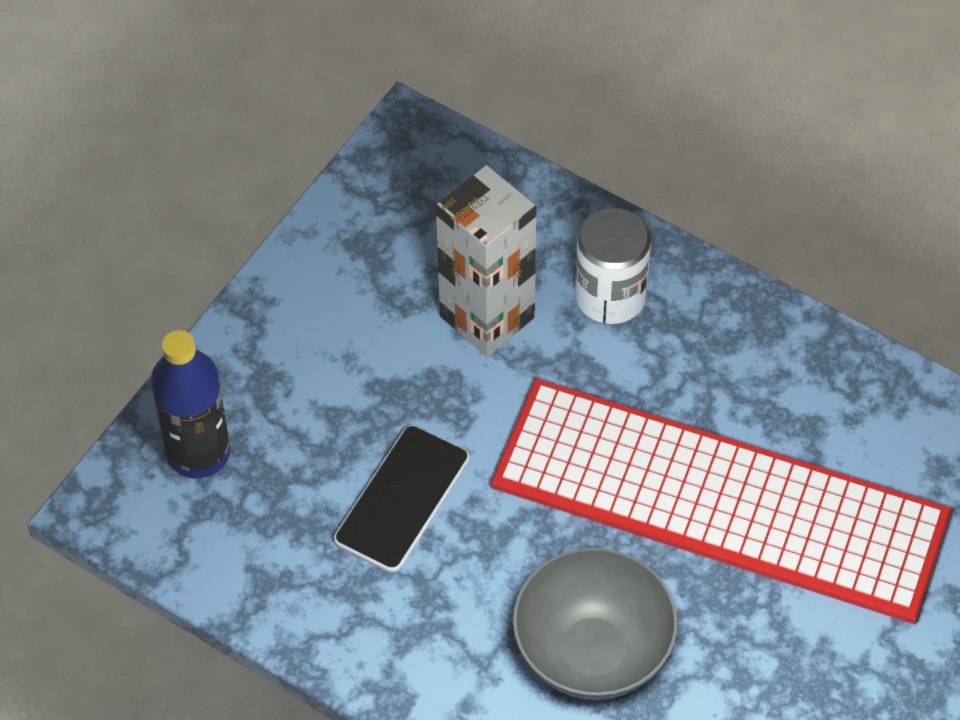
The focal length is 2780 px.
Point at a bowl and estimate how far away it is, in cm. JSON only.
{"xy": [595, 623], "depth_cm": 267.1}
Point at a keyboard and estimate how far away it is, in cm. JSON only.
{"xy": [723, 499], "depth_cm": 272.7}
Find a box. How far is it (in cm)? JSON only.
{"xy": [486, 260], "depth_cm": 268.4}
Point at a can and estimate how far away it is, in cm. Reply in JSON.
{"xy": [612, 265], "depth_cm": 276.3}
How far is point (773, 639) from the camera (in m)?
2.665
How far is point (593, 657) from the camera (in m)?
2.652
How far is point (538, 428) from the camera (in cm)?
277.1
